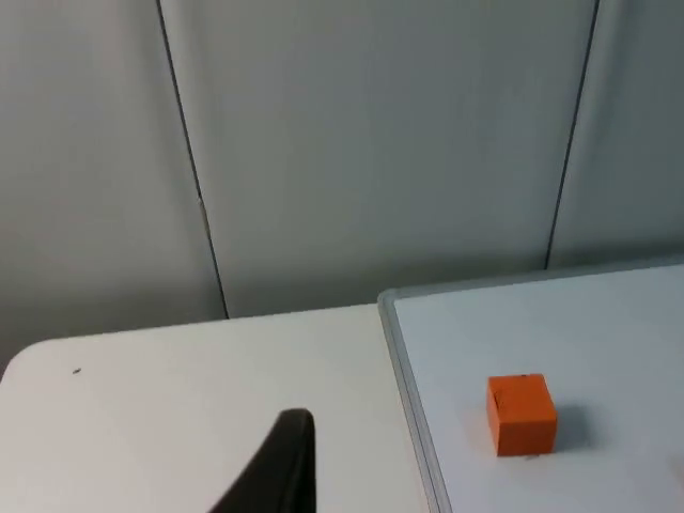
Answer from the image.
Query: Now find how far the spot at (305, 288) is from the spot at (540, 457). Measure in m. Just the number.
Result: 0.349
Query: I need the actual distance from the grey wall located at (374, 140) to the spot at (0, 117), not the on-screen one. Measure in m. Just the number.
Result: 0.372
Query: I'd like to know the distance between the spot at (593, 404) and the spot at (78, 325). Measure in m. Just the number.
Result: 0.605
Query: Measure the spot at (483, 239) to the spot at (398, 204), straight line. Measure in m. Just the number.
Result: 0.119
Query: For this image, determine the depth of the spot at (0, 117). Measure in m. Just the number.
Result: 0.648
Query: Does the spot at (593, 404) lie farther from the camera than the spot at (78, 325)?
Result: No
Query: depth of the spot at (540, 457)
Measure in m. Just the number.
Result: 0.594
